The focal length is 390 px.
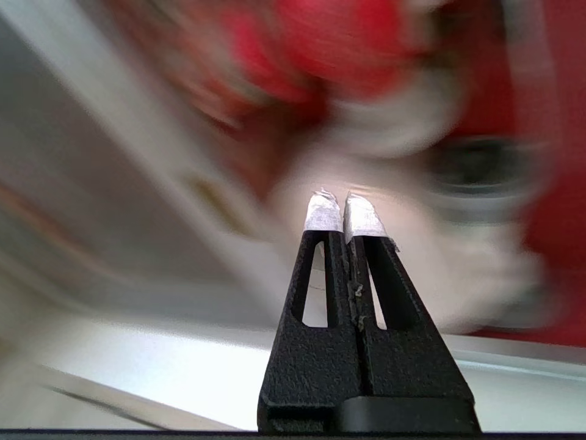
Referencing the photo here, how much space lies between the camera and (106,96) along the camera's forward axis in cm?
32.7

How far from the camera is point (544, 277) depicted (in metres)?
0.511

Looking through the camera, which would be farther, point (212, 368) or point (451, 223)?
point (212, 368)

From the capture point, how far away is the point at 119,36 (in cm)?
30.7

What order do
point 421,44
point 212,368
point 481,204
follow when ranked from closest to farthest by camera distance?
point 421,44 → point 481,204 → point 212,368

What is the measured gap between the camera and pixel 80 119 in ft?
1.188

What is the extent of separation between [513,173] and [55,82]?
411 mm

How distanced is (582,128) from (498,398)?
29.3 centimetres

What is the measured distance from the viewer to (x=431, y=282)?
45.4 cm

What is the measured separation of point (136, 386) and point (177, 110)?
720mm

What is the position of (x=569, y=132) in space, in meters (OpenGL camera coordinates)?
(0.276, 0.088, -0.385)

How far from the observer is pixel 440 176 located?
1.249ft

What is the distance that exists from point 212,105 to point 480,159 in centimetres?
26.0

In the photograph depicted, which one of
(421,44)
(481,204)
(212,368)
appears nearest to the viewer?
(421,44)

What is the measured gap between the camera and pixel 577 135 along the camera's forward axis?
0.385 metres

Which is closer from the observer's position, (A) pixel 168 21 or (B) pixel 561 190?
(A) pixel 168 21

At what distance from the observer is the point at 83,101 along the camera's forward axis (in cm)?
34.2

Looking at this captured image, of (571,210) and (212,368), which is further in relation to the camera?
(212,368)

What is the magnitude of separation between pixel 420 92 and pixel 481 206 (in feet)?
0.471

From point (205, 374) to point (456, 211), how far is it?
0.577m

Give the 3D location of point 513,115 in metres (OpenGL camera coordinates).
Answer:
(0.218, 0.104, -0.385)

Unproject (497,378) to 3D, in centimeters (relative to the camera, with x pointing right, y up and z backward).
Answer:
(22.7, -17.7, -43.3)

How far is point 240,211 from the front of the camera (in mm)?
399
